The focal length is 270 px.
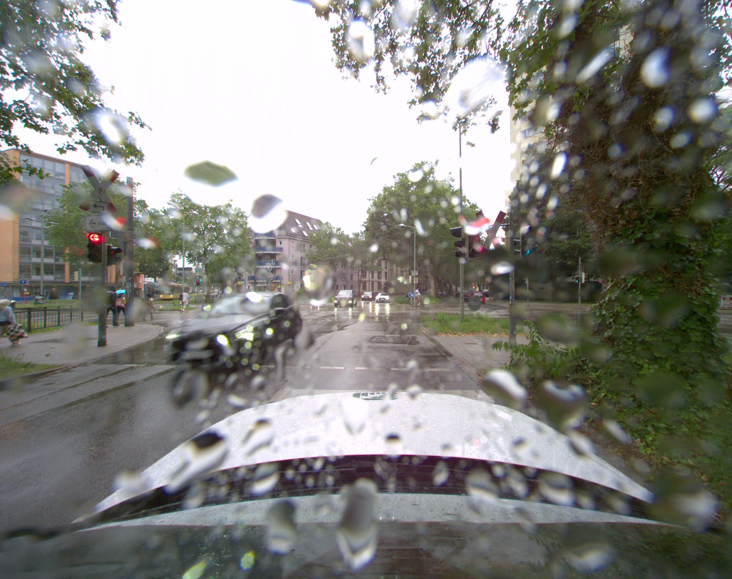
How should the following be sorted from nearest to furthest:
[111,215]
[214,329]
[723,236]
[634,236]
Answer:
[214,329], [111,215], [723,236], [634,236]

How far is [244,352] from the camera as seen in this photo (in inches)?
218

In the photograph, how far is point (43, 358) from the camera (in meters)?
6.44

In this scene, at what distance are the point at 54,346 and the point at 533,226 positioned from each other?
13487mm

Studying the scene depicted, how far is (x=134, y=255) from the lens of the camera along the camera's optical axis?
26.7ft

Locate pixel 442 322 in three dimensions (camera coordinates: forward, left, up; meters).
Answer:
(9.99, -2.58, -1.23)

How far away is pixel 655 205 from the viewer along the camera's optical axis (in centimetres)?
2301

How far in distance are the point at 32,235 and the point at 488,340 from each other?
66705 mm

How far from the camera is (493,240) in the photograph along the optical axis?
7047 mm

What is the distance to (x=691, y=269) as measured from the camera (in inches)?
1037

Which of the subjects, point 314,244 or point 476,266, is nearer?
point 476,266

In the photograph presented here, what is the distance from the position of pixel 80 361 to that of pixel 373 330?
25.0ft

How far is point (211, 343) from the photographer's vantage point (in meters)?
5.47

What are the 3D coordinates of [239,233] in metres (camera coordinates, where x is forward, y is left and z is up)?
(37.75, 18.09, 7.39)

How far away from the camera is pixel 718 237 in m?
21.2

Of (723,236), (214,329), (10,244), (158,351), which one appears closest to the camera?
(214,329)

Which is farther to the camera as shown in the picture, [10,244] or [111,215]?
[10,244]

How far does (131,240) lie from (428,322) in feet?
33.4

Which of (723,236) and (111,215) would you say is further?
(723,236)

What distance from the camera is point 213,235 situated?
3563 cm

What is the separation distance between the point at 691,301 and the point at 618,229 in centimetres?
807

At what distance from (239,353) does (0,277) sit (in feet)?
221

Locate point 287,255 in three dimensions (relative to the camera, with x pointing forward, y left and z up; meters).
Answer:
(53.52, 16.29, 6.17)
